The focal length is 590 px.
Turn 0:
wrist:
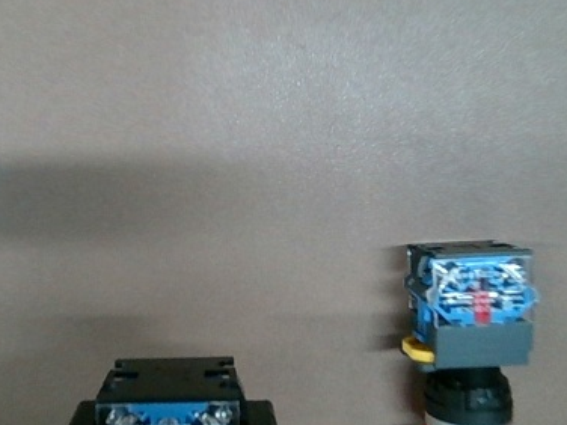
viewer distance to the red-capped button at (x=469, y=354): 19.9 centimeters
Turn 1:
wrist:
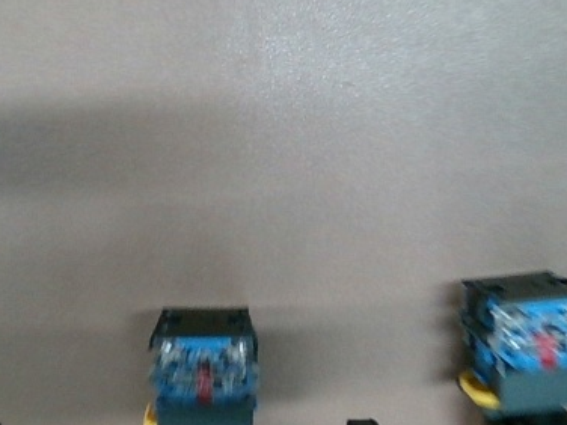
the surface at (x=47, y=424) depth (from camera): 21.4 centimeters
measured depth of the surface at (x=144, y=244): 20.3 centimeters
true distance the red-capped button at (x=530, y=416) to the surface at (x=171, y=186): 14.4 centimeters
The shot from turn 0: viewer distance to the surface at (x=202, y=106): 20.7 centimeters
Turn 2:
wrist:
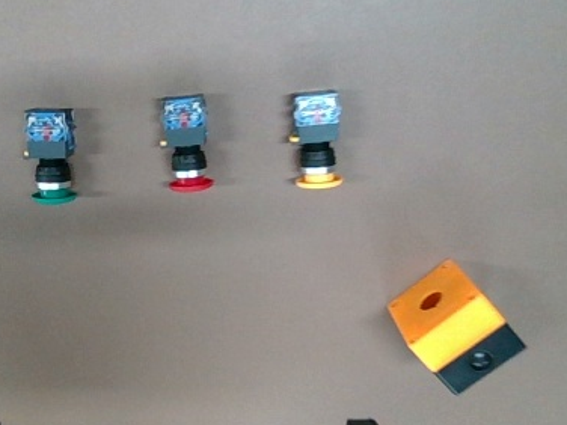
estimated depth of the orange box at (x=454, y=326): 48.2 centimeters
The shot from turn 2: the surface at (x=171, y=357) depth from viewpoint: 55.4 centimeters
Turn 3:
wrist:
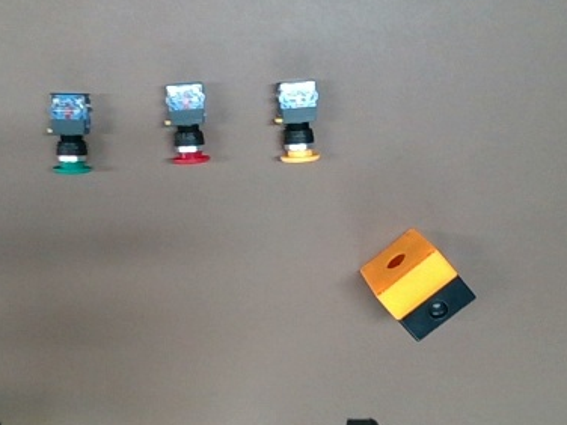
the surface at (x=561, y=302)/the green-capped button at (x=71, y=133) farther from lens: the surface at (x=561, y=302)
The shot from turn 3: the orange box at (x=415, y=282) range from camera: 56.6 centimeters
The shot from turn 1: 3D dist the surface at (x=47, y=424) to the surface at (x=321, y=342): 11.0 centimeters
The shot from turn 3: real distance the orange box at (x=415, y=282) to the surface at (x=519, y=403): 24.9 centimeters
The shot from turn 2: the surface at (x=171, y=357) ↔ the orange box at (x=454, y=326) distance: 25.9 centimeters
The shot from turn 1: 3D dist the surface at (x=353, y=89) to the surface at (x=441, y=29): 3.4 centimeters
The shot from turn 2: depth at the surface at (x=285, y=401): 57.9 centimeters
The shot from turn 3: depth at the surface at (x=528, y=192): 63.0 centimeters
